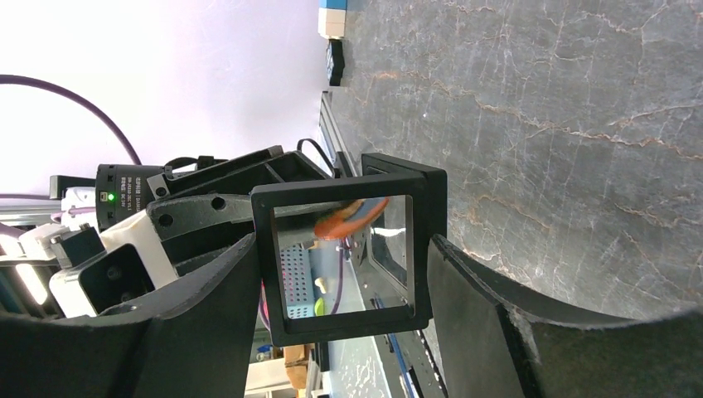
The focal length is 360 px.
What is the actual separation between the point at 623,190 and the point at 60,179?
606 mm

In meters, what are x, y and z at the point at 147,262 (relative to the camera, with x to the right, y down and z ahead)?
(-0.121, 0.037, 0.213)

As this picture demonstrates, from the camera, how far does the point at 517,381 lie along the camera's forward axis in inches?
2.62

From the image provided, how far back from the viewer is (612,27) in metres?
0.14

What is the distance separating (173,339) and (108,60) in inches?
28.78

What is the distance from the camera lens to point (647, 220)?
13.3cm

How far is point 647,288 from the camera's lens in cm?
13.4

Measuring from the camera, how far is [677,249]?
124 mm

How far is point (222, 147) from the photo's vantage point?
777mm

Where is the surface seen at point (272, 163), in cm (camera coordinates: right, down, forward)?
(-5.2, -2.4, 24.1)

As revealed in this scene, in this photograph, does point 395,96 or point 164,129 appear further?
point 164,129

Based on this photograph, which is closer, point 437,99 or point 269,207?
point 269,207

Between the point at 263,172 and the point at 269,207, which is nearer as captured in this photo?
the point at 269,207

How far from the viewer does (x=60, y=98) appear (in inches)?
25.12

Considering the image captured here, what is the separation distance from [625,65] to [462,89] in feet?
0.39

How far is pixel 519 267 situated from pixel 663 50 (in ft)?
0.39

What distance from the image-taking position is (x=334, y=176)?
59.0cm

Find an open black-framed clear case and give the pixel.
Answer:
(269, 264)
